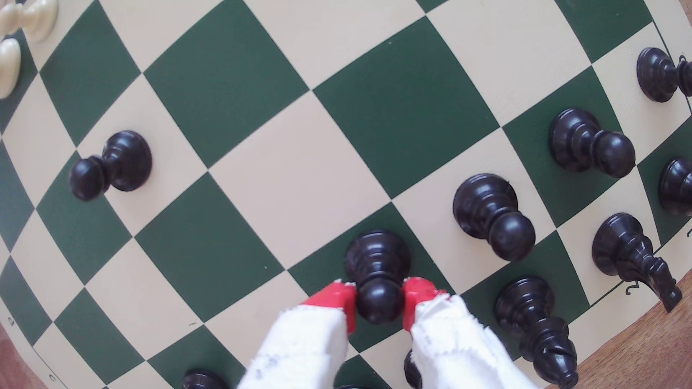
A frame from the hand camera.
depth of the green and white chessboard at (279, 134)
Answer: around 117 millimeters
